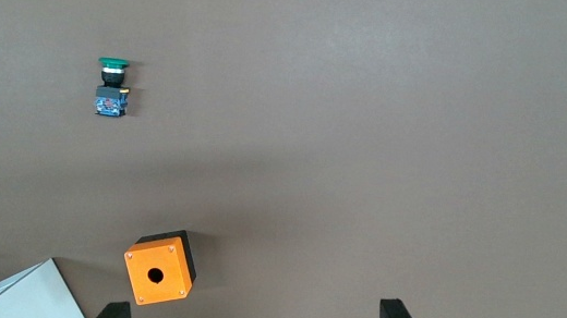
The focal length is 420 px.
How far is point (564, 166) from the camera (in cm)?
60.0
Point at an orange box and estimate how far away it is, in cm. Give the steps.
Pixel: (158, 260)
Endpoints: (153, 236), (167, 299)
Size in the image = √((167 − 153)² + (299 − 236)²) = 65 px
Actual size ≈ 9.1 cm
Depth = focal length × actual size / size in the image = 420 × 9.1 / 65 = 58.8 cm
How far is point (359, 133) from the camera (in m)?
0.60
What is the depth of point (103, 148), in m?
0.61
